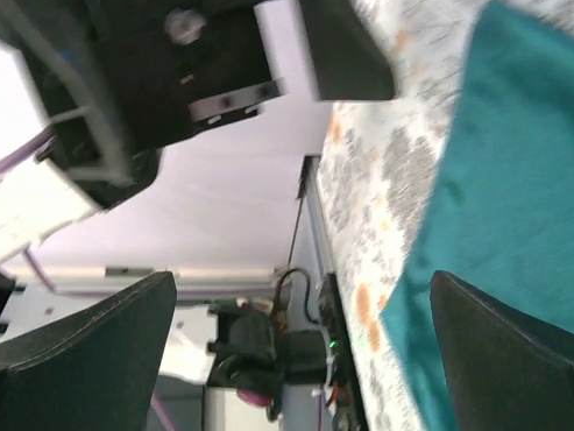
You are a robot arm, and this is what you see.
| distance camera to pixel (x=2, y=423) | 67 mm |
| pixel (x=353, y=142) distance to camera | 494 mm |
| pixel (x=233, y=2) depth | 210 mm |
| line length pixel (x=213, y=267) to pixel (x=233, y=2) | 710 mm |
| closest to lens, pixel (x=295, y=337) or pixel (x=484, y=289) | Pixel (x=484, y=289) |
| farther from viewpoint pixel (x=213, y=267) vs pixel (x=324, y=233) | Pixel (x=213, y=267) |
